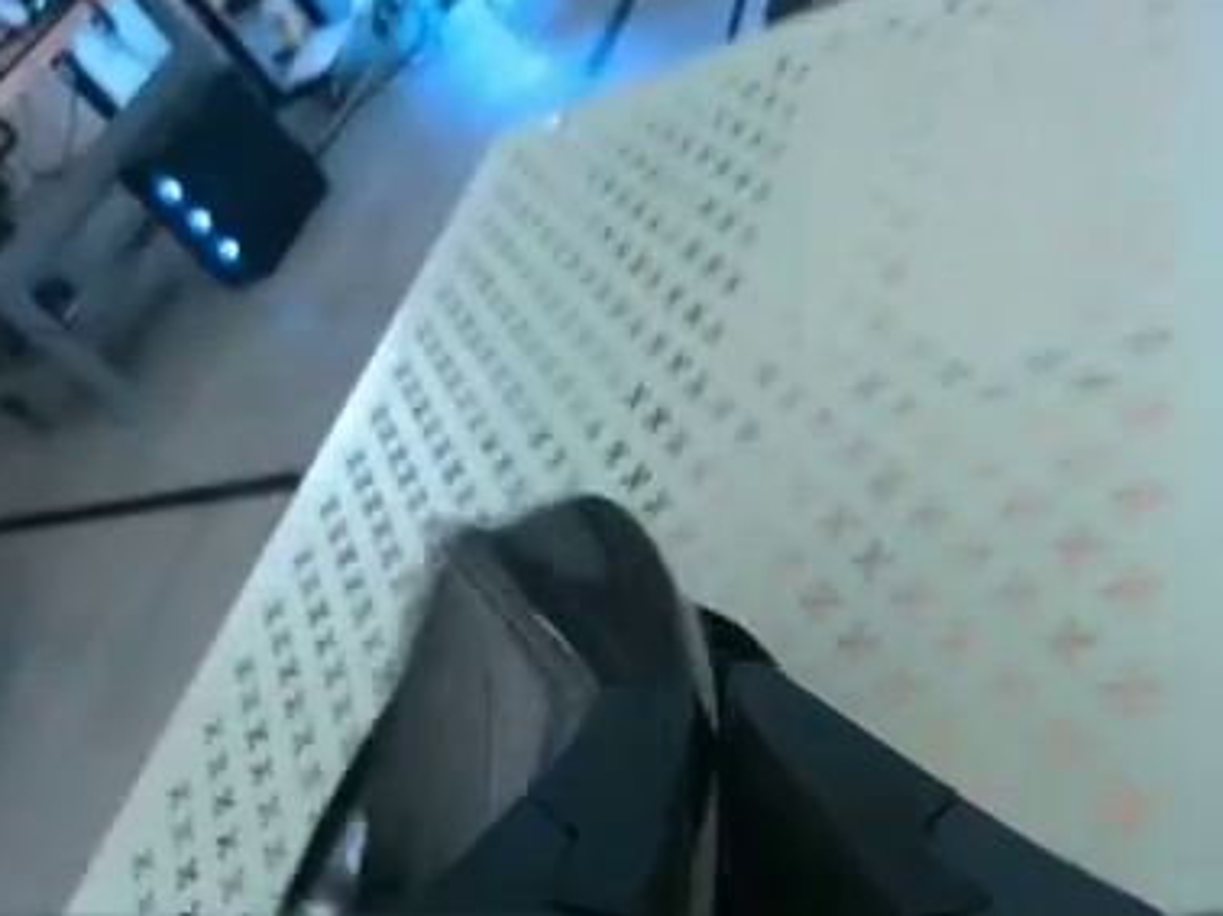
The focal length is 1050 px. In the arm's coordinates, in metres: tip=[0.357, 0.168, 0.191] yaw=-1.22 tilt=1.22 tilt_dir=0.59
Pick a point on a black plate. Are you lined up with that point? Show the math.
Black plate: pixel (535, 636)
Spot straight below the gripper: (891, 895)
Offset right in the image ≈ -0.018 m
Offset up in the image ≈ 0.015 m
Image right, in the arm's axes = (cos(yaw), sin(yaw)) = (cos(-1.22), sin(-1.22)) = (0.344, -0.939)
Image up, in the arm's axes = (-sin(yaw), cos(yaw)) = (0.939, 0.344)
Move = offset right × image right + offset up × image up = -0.018 × (0.344, -0.939) + 0.015 × (0.939, 0.344) = (0.008, 0.022) m
Goal = tip + move = (0.357, 0.168) + (0.008, 0.022) = (0.365, 0.190) m
Length of the move = √(0.008² + 0.022²) = 0.023 m
Lined up (within 0.02 m)? 0.023 ≥ 0.02, so no
